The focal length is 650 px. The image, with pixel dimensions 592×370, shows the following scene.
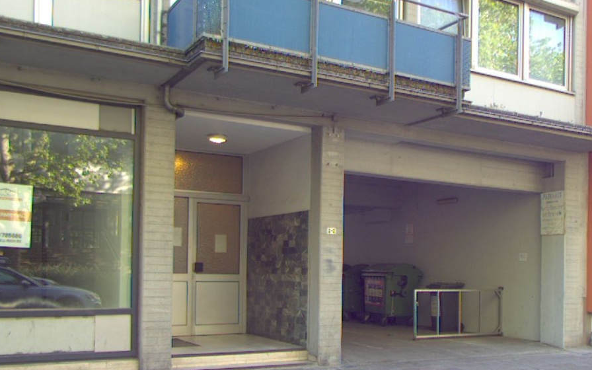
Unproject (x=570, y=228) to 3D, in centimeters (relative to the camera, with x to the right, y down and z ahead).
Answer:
(516, 78, 1205)

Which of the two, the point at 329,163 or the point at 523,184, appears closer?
the point at 329,163

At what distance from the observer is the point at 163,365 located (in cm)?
819

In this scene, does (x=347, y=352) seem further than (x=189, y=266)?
No

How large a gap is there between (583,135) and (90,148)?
8.01 m

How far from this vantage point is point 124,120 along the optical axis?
832cm

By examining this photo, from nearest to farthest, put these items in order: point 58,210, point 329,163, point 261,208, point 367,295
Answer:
point 329,163
point 261,208
point 58,210
point 367,295

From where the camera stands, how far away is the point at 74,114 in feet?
26.4

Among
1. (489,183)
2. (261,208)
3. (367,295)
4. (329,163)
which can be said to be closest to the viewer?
(329,163)

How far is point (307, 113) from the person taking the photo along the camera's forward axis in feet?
31.2

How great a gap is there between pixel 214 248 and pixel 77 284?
2.47 m

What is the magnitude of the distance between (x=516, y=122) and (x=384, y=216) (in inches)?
277

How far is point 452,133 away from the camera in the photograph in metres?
10.8

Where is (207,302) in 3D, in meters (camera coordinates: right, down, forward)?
(-1.52, 1.96, 11.13)

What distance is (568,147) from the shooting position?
12.2m

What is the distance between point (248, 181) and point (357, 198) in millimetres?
5107

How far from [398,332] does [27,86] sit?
26.5 ft

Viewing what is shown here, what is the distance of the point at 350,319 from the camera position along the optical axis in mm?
15296

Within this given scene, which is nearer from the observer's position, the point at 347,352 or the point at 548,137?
the point at 347,352

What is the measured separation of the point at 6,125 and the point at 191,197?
372cm

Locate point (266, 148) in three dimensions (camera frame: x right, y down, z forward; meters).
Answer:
(-0.48, -0.57, 11.04)

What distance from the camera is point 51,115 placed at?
793cm

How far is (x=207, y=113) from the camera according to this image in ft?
29.9
